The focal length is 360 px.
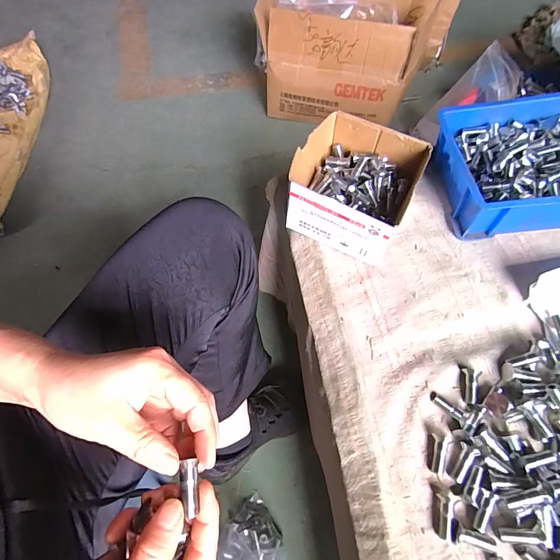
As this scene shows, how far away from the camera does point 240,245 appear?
15.53 inches

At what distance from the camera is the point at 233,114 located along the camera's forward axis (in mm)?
1092

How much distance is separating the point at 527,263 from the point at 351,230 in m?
0.24

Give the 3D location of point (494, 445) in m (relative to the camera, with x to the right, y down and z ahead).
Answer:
(0.207, 0.160, 0.348)

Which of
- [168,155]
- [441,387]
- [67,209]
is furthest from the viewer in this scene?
[168,155]

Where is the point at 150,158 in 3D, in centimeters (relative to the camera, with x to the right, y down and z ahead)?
(-35.4, -33.2, 98.4)

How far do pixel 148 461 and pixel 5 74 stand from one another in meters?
1.43

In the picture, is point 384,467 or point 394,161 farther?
point 394,161

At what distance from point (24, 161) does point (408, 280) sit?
1.03 m

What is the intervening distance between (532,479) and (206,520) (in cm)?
29.8

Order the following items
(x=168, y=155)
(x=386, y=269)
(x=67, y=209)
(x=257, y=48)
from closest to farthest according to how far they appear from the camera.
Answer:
(x=386, y=269) < (x=67, y=209) < (x=168, y=155) < (x=257, y=48)

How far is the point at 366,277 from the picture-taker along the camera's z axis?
0.45m

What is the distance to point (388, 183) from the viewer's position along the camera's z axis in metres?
0.47

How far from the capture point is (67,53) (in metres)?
1.22

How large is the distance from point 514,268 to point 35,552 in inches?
21.88

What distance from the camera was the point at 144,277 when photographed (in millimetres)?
365

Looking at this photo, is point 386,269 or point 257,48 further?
point 257,48

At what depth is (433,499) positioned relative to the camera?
336mm

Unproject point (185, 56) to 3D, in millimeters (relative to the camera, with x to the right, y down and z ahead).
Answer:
(-330, -783, 1263)

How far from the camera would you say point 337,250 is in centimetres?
46.4

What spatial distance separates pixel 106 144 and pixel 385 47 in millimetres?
775

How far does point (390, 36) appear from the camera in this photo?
0.84 m

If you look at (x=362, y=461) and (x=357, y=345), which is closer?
(x=362, y=461)
